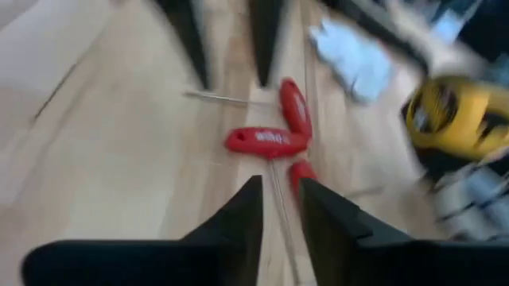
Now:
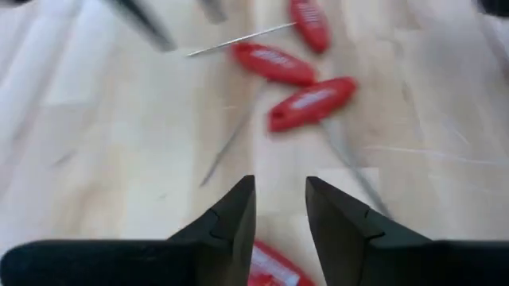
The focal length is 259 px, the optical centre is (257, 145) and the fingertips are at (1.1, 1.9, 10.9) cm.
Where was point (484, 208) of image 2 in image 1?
out of view
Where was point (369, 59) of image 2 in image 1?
[333, 163]
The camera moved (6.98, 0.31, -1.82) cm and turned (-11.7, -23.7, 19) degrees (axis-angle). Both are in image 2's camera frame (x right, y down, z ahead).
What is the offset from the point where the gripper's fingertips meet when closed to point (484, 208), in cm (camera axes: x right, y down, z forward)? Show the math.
In image 1: out of view, so can't triangulate
Depth by eye ≈ 16.9 cm
Right of the camera ≈ 15.0 cm
Down from the camera ≈ 4.2 cm
From the fingertips = (right, down, depth) - fingertips = (15.0, 4.2, 16.9) - (1.1, 1.9, 10.9) = (13.9, 2.3, 6.0) cm
Between the fingers? no
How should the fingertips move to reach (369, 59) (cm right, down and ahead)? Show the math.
In image 1: (333, 163)
Lens distortion: small
With the camera's turn undone = (333, 163) rotated by (11.7, 23.7, -19) degrees = (468, 53)
Parallax in x = 468 - 369 = 99 px
Pixels from centre = 468 - 257 = 211 px
Depth = (focal length * move right - pixels from centre * move ahead) / parallax = (259 * 6.98 - 211 * (-1.82)) / 99 = (1807.82 - (-384.02)) / 99 = 2191.84 / 99 = 22.1 cm
Right of the camera = (x - centre x) * depth / focal length = (369 - 257) * 22.1 / 259 = 9.6 cm
Down from the camera = (y - centre y) * depth / focal length = (59 - 145) * 22.1 / 259 = -7.3 cm
From the fingertips = (right, down, depth) - fingertips = (9.6, -7.3, 22.1) - (1.1, 1.9, 10.9) = (8.5, -9.2, 11.2) cm
Between the fingers? no
